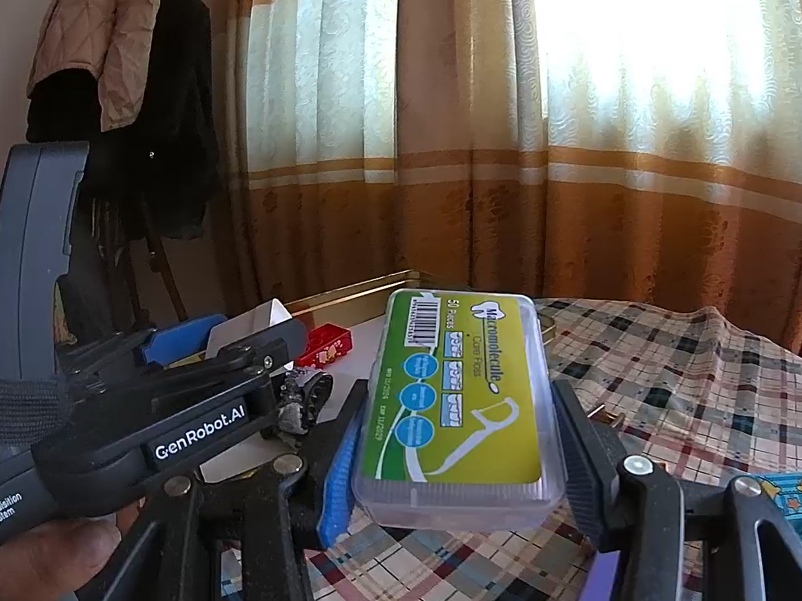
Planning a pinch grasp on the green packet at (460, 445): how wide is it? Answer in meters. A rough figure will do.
I'd say 0.05 m.
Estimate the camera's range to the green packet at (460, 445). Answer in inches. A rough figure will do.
About 4 in from the camera.
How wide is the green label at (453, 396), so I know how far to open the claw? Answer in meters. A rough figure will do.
0.04 m or so.
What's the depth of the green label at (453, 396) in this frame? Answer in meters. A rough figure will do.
Depth: 0.10 m.
